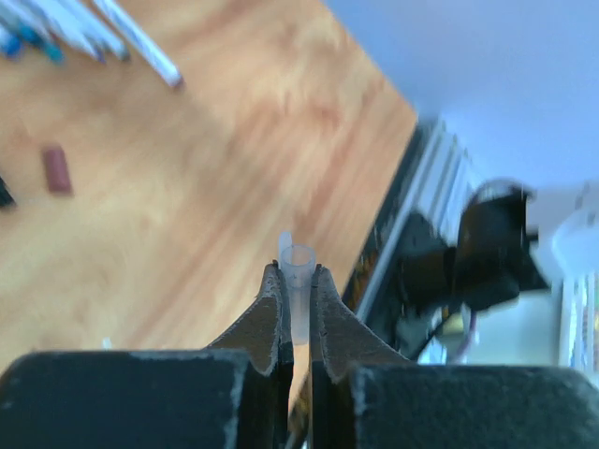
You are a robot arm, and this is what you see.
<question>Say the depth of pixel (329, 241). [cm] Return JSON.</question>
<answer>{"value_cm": 38.8}</answer>
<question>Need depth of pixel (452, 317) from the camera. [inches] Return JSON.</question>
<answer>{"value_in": 17.2}</answer>
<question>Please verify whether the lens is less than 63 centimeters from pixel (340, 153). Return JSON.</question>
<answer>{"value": true}</answer>
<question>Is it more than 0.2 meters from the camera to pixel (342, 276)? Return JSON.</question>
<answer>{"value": true}</answer>
